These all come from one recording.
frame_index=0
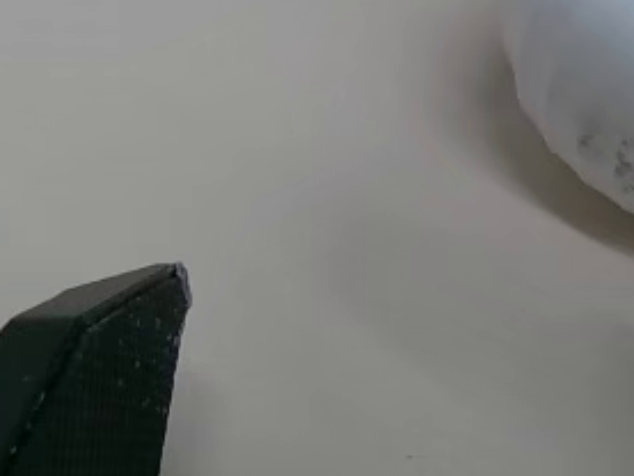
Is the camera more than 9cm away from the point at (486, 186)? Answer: yes
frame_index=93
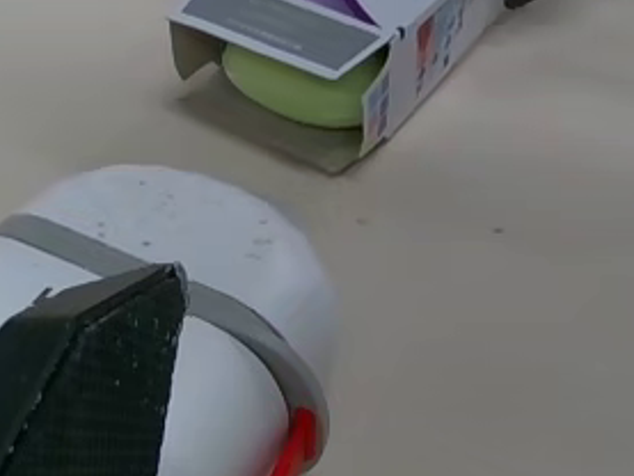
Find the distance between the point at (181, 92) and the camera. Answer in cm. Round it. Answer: 25cm
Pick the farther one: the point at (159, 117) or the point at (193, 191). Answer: the point at (159, 117)
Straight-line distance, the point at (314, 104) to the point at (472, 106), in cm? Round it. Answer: 5cm
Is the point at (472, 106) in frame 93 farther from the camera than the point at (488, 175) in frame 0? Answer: yes
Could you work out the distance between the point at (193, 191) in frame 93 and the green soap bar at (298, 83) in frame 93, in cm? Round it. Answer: 6cm
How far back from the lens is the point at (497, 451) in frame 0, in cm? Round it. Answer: 11cm
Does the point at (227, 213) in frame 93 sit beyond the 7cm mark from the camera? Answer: yes
